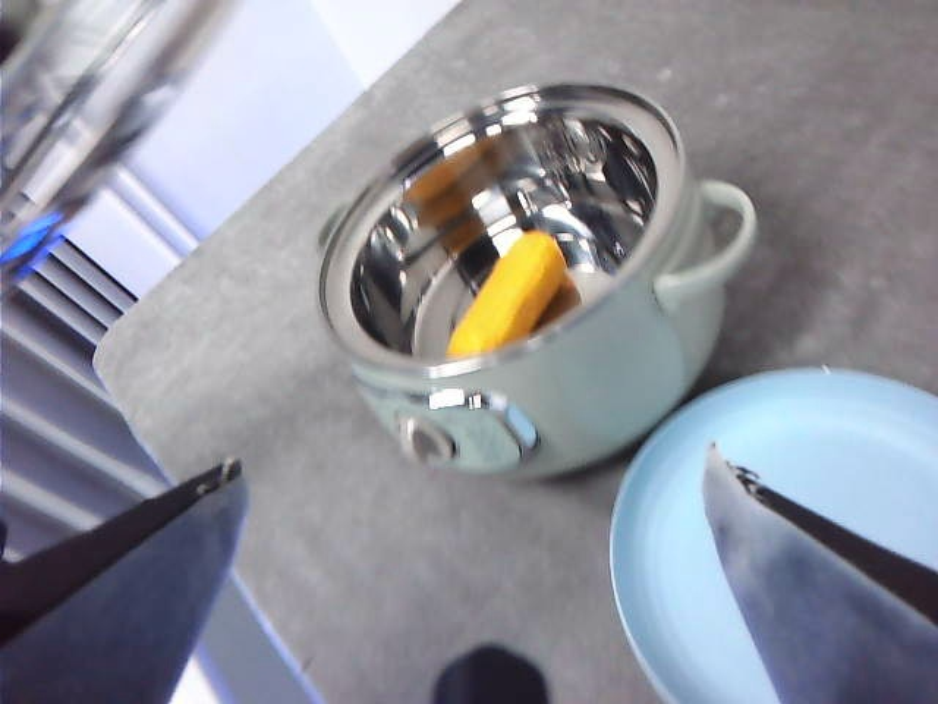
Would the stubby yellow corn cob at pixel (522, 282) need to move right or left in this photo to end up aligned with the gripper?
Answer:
left
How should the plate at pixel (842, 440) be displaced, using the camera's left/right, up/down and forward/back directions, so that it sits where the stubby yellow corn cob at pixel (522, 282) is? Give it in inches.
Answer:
6.6 left, then 3.6 up, then 2.5 forward
